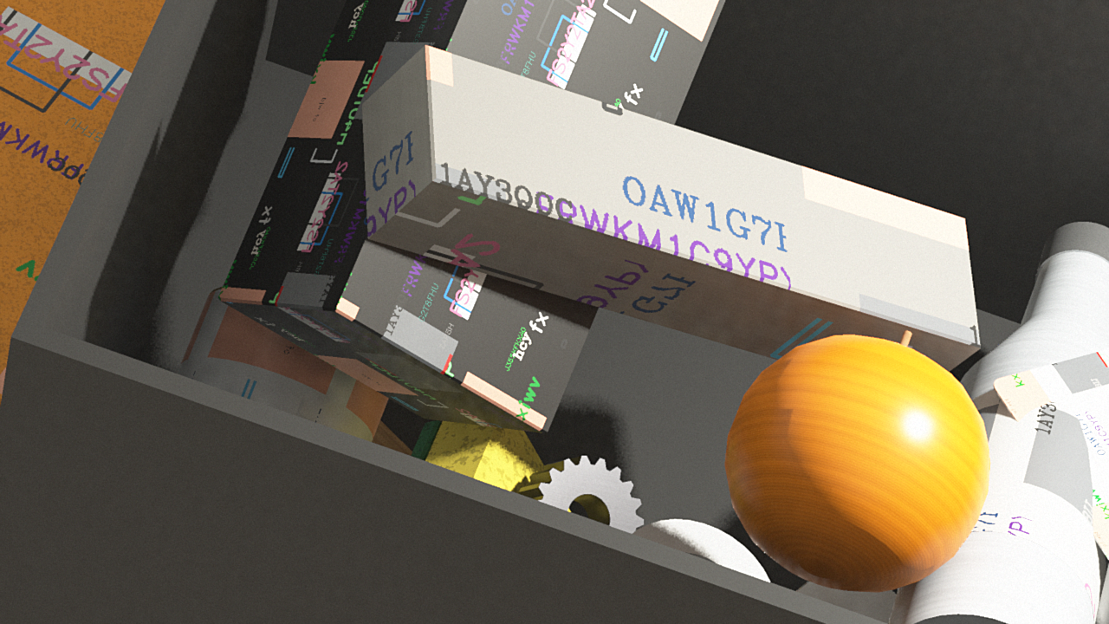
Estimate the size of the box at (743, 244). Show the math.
Actual size ~ 20.5 cm
Edges: (363, 132), (975, 313)
Size in the image = sqrt((975 - 363)**2 + (313 - 132)**2) = 638 px
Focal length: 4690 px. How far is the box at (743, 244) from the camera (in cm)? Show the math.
Distance from the camera = focal length * actual size / size in the image = 4690 * 20.5 / 638 = 150.7 cm
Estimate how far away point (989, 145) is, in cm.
158.0
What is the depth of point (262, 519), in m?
1.342
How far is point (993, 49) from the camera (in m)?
1.543
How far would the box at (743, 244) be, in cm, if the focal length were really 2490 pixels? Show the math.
Distance from the camera = focal length * actual size / size in the image = 2490 * 20.5 / 638 = 80.0 cm
